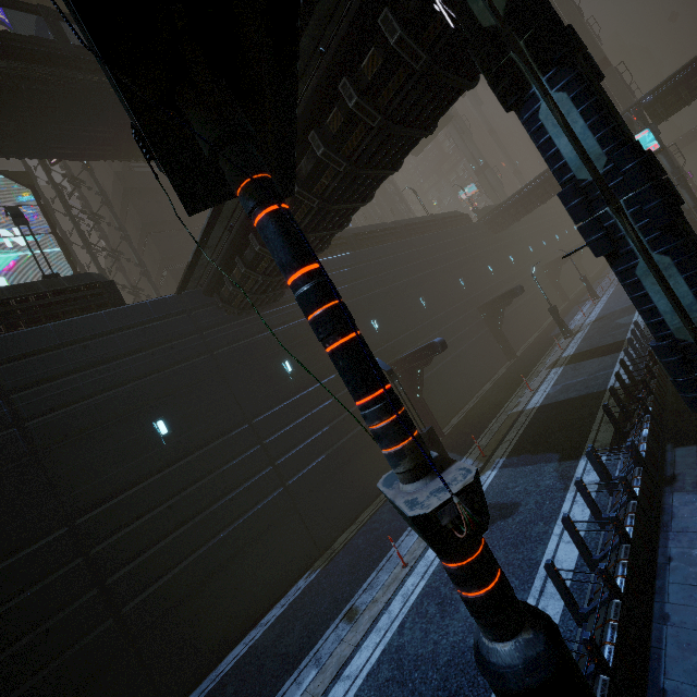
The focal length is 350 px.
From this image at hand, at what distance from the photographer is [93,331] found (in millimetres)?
11883

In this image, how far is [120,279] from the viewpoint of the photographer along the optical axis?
1324 inches

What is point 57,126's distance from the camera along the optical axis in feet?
56.1

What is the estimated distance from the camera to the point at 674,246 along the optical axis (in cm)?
524

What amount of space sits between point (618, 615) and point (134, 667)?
11.9 metres

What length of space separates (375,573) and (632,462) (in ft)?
25.0

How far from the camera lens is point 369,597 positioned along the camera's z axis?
9805 millimetres

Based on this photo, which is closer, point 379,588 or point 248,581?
point 379,588

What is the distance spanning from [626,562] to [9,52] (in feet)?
84.4

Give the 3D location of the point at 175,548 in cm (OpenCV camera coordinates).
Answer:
(-545, 631, 1100)

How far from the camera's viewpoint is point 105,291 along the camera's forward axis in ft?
42.8

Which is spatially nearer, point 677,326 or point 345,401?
point 677,326

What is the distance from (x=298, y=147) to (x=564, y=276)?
44984 millimetres

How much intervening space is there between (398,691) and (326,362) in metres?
12.4

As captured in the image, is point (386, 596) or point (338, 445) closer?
point (386, 596)

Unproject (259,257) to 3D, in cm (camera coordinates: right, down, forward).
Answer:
(-305, -312, 1197)

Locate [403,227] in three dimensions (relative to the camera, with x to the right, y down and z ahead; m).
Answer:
(4.22, -9.31, 26.72)

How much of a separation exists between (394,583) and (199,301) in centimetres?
1231

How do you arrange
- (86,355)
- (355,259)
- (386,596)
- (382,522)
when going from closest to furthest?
(386,596)
(86,355)
(382,522)
(355,259)

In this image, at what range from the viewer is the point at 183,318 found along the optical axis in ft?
45.4

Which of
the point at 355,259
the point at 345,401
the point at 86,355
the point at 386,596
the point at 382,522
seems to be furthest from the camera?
the point at 355,259

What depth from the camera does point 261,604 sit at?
1197cm

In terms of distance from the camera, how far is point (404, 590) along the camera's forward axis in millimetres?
9266
